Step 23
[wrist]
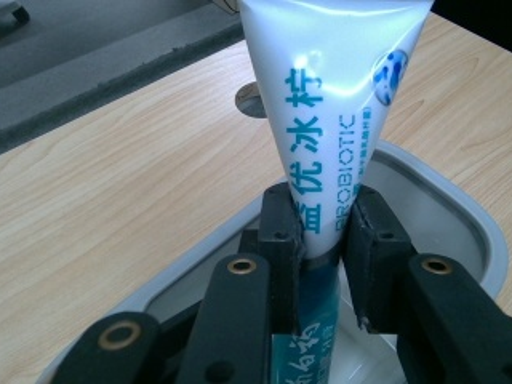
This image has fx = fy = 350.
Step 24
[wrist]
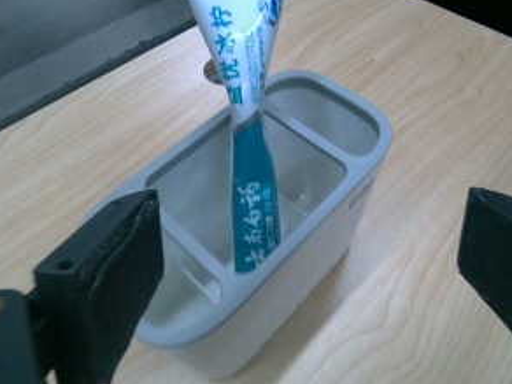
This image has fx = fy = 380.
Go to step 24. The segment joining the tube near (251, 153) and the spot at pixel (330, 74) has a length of 24 centimeters.
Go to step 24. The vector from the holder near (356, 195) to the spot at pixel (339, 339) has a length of 11 centimeters.
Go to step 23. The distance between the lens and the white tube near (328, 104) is 7 centimeters.
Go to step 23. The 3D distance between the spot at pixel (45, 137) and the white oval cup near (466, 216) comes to 31 centimeters.
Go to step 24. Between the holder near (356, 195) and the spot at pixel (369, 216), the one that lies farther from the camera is the spot at pixel (369, 216).
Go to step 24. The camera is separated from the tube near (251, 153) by 17 centimeters.
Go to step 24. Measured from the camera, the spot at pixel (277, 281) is 16 centimeters away.
